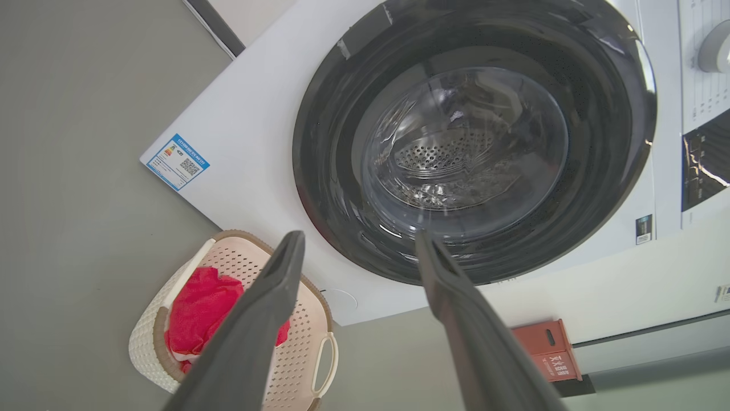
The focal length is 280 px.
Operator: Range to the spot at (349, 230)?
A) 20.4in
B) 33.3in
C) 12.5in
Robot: A) 20.4in
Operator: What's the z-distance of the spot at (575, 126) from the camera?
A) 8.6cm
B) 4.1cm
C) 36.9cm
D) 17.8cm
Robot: C) 36.9cm
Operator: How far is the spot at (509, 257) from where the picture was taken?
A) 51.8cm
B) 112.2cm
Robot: A) 51.8cm
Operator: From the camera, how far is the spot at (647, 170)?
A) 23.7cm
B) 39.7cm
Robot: B) 39.7cm
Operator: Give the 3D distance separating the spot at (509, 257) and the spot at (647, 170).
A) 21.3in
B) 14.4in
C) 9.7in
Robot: C) 9.7in
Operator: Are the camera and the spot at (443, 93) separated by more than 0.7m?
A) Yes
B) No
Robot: B) No
